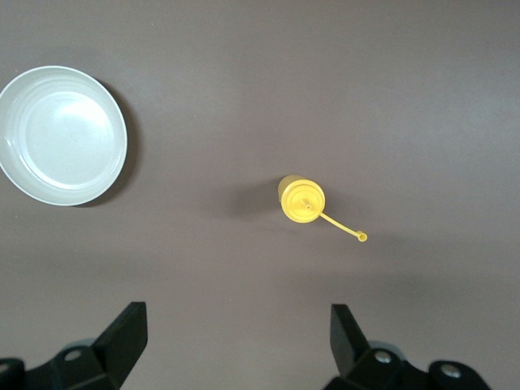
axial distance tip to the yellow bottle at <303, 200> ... 17.1 cm.
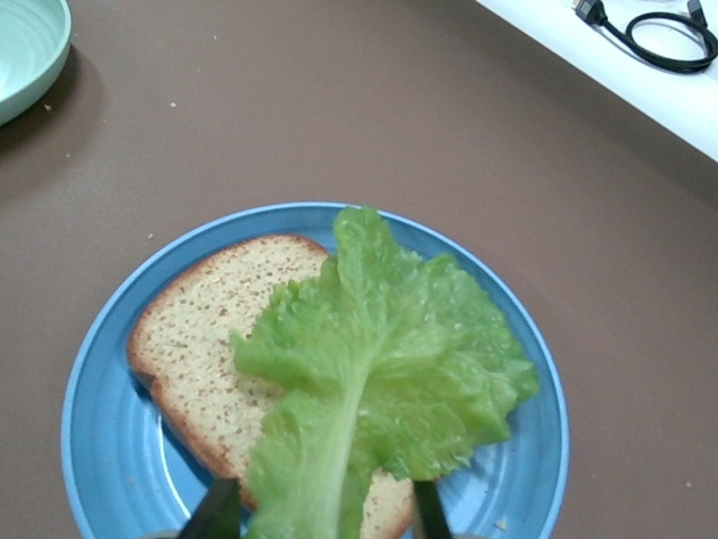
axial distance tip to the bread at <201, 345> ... 4.8 cm.
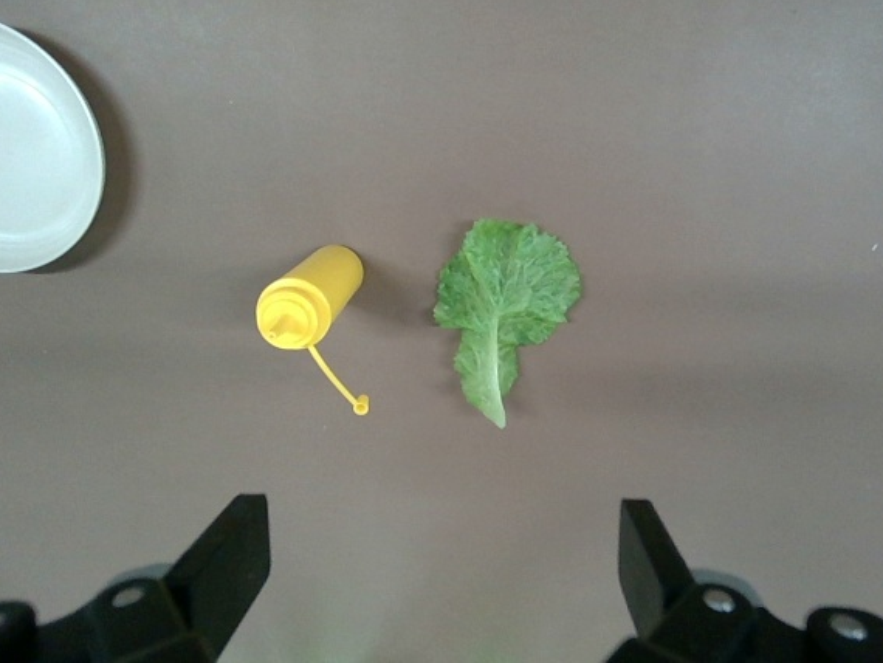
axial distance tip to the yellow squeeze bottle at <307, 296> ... 21.8 cm.
